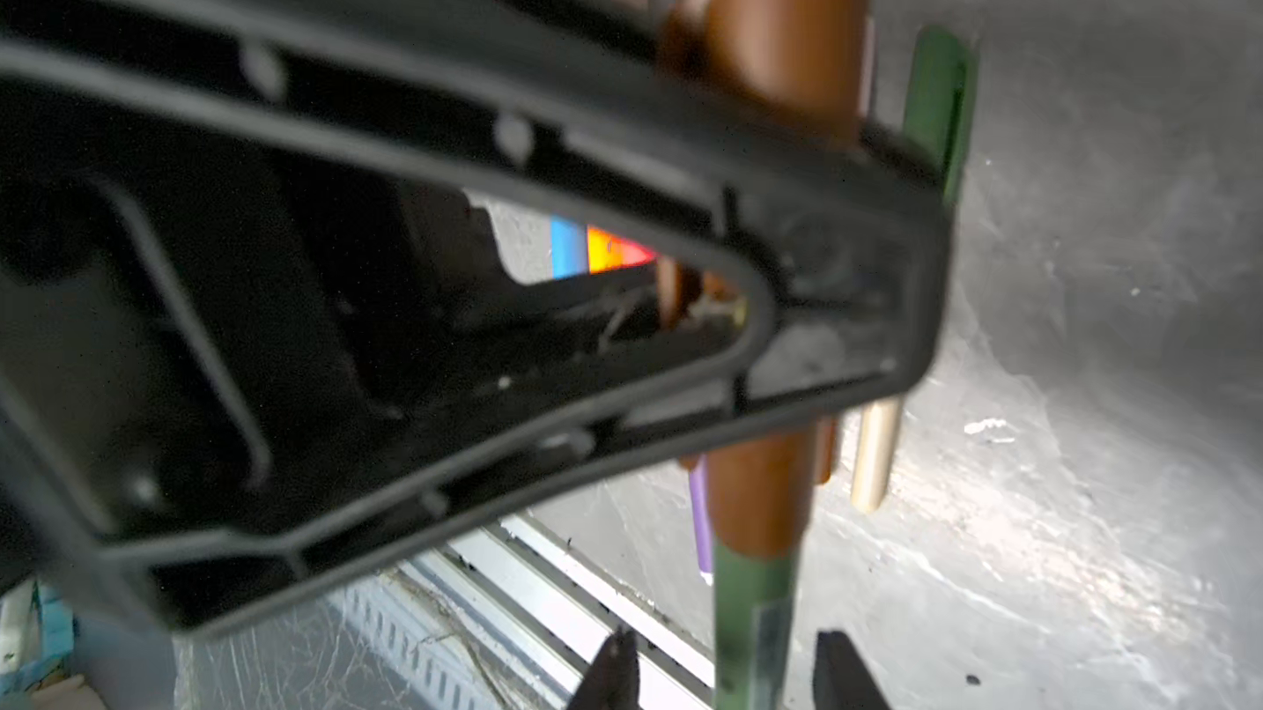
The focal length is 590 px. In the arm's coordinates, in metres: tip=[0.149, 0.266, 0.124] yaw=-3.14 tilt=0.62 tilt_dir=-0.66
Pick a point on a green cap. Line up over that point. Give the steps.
Green cap: pixel (939, 98)
Going straight down, the gripper lands at: (710, 662)
Gap right in the image ≈ 0.015 m
Gap up in the image ≈ 0.101 m
Image right, in the arm's axes = (cos(yaw), sin(yaw)) = (cos(-3.14), sin(-3.14)) = (-1.000, -0.002)
Image up, in the arm's axes = (-sin(yaw), cos(yaw)) = (0.002, -1.000)
Move = gap right × image right + gap up × image up = 0.015 × (-1.000, -0.002) + 0.101 × (0.002, -1.000) = (-0.015, -0.101) m
New position = tip + move = (0.149, 0.266) + (-0.015, -0.101) = (0.134, 0.165) m
Length of the move = √((-0.015)² + (-0.101)²) = 0.102 m
Lined up before moving (within 0.02 m)? 0.102 ≥ 0.02, so no
